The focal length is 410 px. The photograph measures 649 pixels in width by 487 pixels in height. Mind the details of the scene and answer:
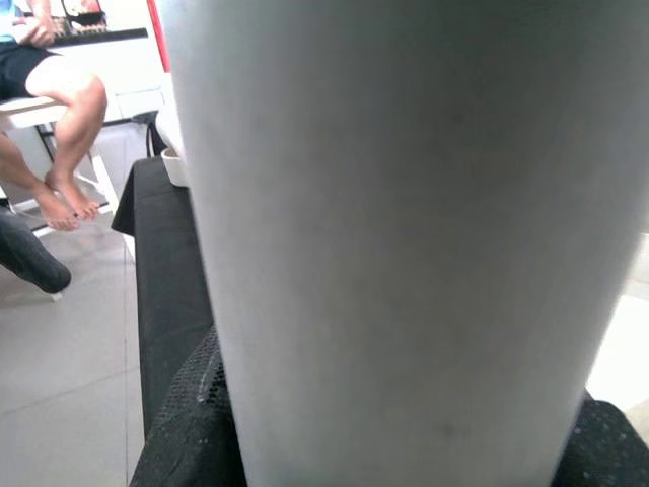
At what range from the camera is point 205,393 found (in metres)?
0.063

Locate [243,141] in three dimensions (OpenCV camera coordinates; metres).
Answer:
(-0.010, -0.012, 0.050)

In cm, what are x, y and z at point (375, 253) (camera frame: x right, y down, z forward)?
(0.6, 0.1, 4.9)

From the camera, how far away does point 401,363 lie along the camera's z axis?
0.054m

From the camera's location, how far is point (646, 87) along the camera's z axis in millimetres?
47

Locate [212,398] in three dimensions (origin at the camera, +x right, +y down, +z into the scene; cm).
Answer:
(-1.7, 2.4, 6.2)

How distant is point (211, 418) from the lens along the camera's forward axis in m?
0.060

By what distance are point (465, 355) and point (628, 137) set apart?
0.104 feet

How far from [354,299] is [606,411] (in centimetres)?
4.7

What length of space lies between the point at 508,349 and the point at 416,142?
29mm

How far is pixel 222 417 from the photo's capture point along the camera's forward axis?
0.201ft

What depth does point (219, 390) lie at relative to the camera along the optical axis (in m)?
0.063

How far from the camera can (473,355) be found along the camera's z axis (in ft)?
0.172

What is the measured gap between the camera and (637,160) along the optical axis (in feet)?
0.158

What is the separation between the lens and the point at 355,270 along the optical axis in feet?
0.165

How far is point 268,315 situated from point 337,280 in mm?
12

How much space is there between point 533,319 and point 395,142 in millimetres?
28
